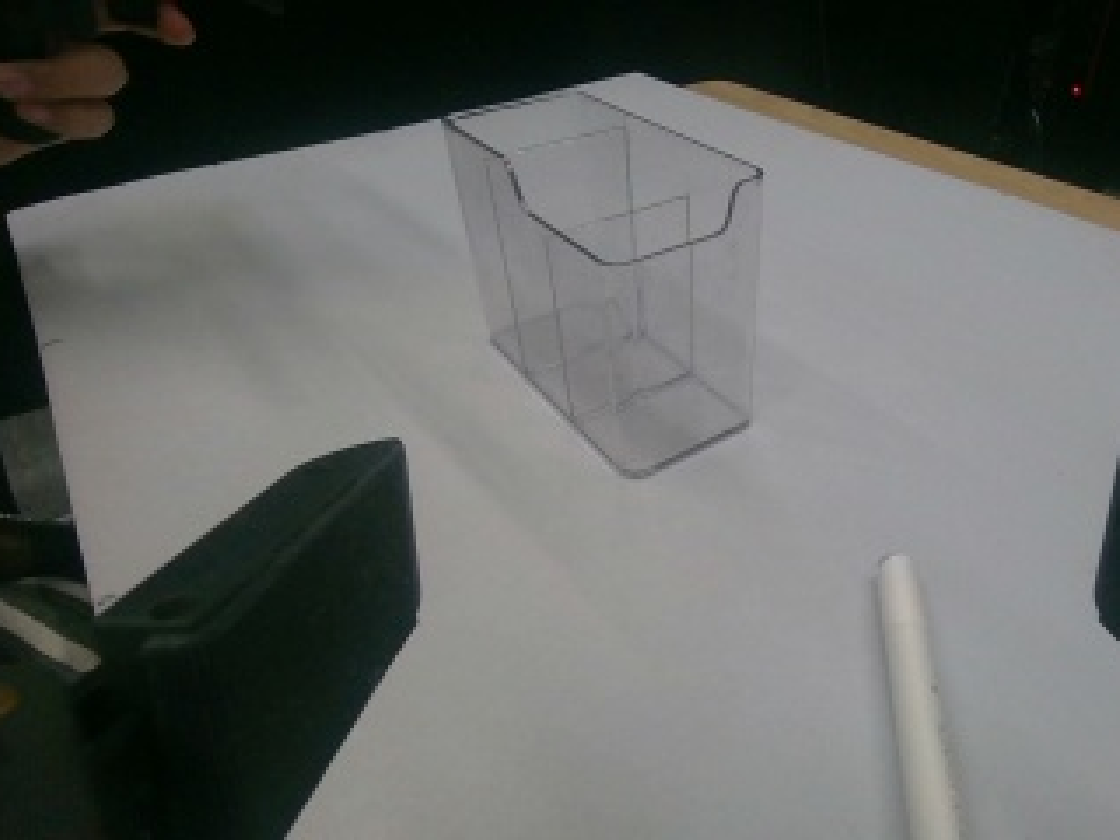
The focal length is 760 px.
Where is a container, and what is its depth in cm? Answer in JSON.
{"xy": [663, 201], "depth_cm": 27.9}
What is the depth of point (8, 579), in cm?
34.4
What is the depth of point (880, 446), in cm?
29.1
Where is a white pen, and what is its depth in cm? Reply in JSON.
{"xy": [901, 586], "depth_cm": 22.0}
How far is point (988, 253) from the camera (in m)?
0.414
